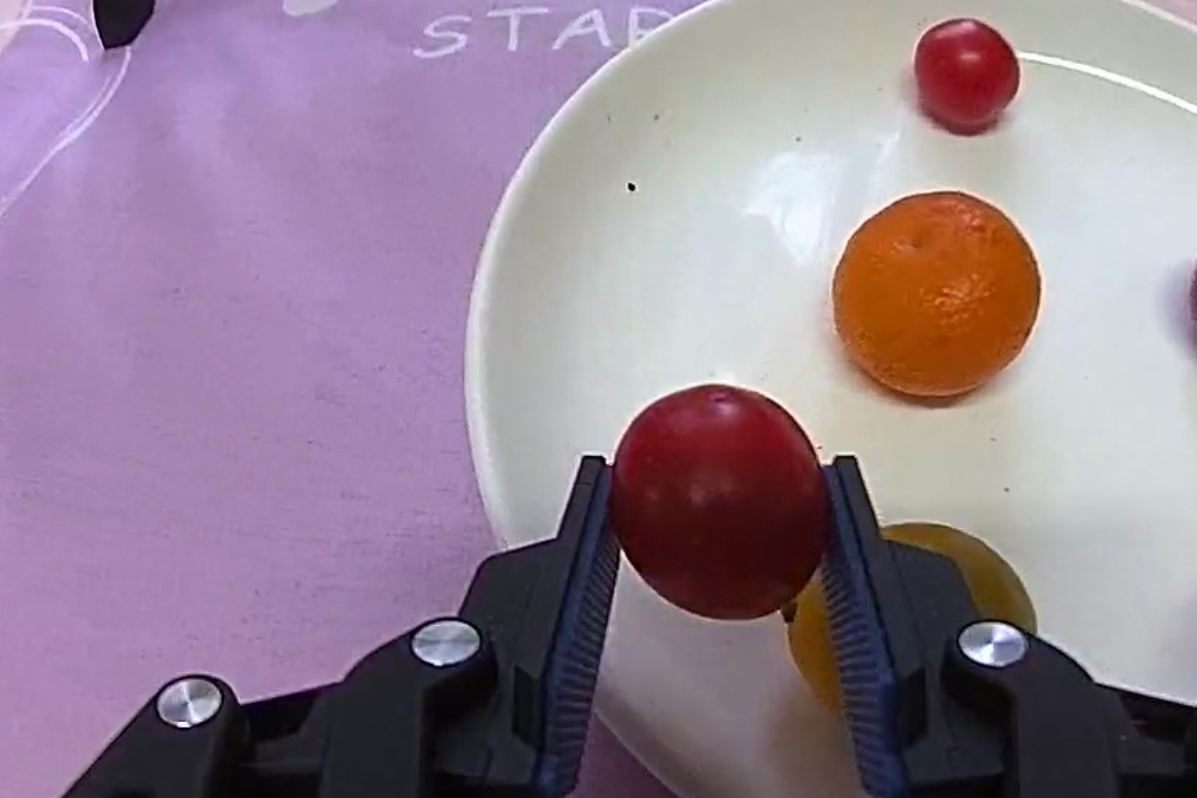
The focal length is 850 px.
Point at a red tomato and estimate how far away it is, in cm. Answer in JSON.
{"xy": [715, 478], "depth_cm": 10.5}
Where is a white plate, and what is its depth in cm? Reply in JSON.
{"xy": [1185, 522], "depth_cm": 16.4}
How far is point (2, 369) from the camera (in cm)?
18.2
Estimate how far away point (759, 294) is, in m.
0.204
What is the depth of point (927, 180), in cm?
22.7
